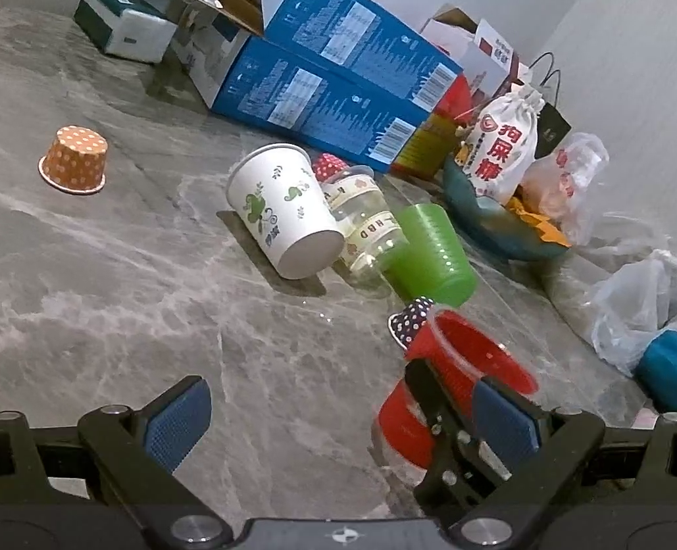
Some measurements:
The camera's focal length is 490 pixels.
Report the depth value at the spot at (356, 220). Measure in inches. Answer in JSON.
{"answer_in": 14.8}

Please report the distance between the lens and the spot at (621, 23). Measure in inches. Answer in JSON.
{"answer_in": 36.9}

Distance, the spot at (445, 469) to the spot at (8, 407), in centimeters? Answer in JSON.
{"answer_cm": 17.7}

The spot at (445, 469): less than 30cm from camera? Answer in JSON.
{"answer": true}

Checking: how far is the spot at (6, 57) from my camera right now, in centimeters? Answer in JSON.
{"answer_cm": 35.4}

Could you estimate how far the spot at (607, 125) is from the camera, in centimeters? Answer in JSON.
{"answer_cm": 97.5}

